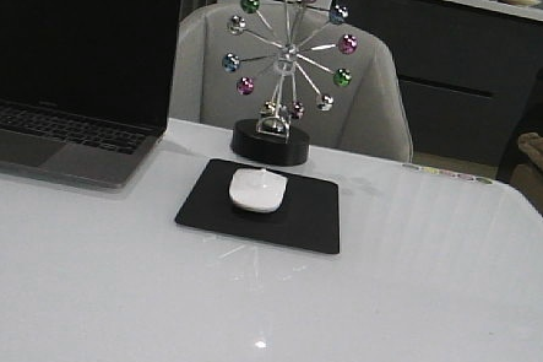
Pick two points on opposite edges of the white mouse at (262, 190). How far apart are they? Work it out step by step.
Actual size ≈ 5.7 cm
Endpoints: (232, 182), (283, 197)
Apparent size = √((283 − 232)² + (197 − 182)²) = 53 px
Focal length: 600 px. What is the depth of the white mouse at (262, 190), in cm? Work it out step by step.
Distance = focal length × actual size ÷ apparent size = 600 × 5.7 ÷ 53 = 64.5 cm
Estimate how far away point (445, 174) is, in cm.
89.3
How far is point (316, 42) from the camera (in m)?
1.041
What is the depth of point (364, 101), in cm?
100.5
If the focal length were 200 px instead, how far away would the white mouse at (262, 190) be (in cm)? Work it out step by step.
Distance = focal length × actual size ÷ apparent size = 200 × 5.7 ÷ 53 = 21.5 cm
